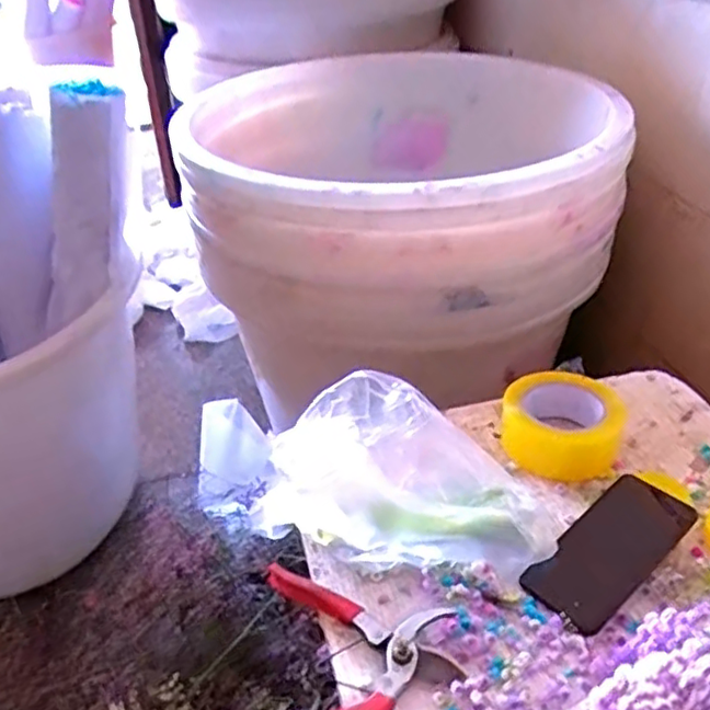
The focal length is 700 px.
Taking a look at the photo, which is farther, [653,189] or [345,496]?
[653,189]

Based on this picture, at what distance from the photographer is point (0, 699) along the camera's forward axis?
121.4 cm

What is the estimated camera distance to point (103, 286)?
1.23m

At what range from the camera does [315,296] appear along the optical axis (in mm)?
1054

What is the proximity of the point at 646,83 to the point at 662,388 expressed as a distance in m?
0.78

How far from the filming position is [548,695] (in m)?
0.52

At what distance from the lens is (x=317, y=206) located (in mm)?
886

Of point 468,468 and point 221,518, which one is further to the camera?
point 221,518

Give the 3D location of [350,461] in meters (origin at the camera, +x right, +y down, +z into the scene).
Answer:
(-0.004, 0.094, 0.614)

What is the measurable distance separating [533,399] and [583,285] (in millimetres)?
396

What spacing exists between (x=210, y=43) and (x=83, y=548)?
1.22m

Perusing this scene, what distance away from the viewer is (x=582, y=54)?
4.983 feet

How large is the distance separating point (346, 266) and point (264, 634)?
21.88 inches

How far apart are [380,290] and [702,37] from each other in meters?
0.74

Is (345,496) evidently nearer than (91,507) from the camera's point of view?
Yes

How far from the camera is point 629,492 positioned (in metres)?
0.66

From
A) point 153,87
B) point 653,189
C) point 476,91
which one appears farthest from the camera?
point 153,87

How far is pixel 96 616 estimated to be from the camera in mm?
1316

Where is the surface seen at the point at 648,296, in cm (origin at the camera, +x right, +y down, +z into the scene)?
(58.6, -11.7, 139.8)

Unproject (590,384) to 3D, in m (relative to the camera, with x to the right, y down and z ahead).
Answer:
(0.254, 0.031, 0.756)

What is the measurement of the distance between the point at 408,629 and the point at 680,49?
1132mm

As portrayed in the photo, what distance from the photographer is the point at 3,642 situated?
1.30 meters

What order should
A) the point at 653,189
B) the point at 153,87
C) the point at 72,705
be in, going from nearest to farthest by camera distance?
the point at 72,705
the point at 653,189
the point at 153,87
